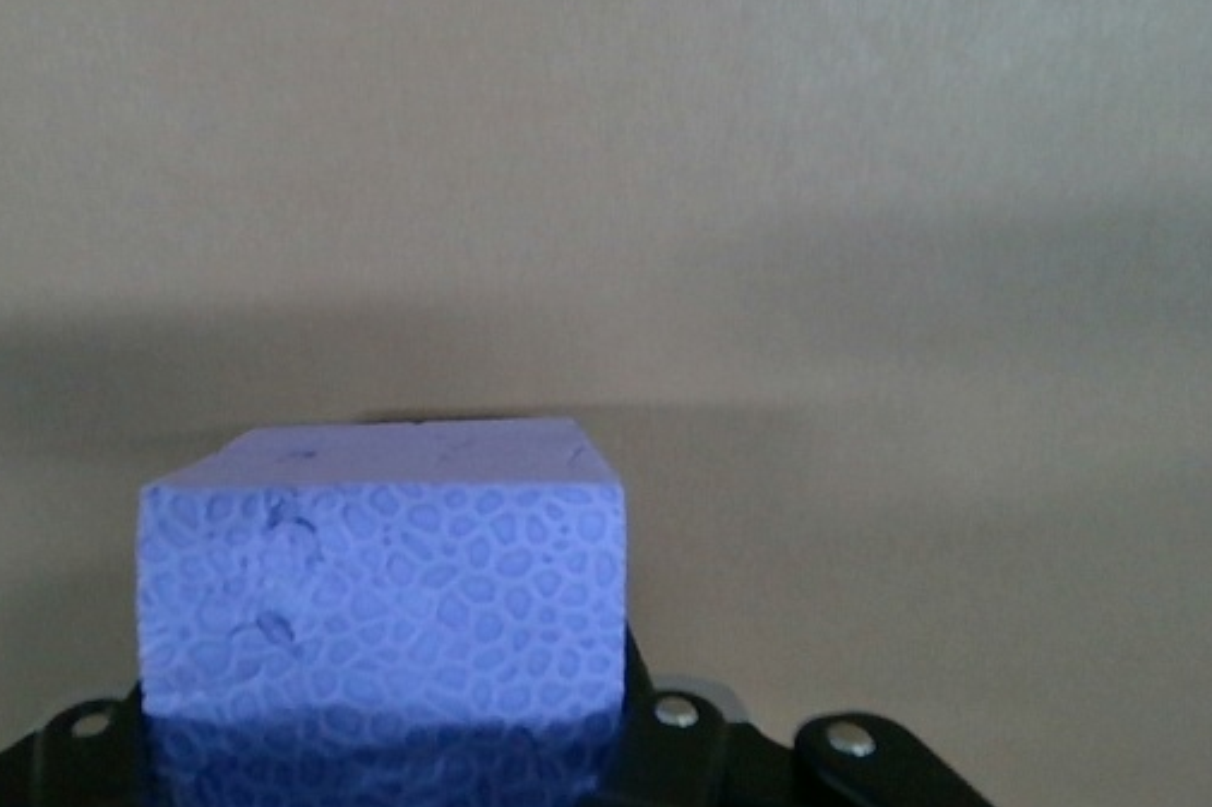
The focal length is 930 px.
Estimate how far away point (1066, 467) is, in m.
0.19
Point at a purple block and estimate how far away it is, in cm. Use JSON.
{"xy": [382, 606], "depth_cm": 11.1}
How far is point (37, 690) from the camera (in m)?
0.21
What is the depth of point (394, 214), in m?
0.20
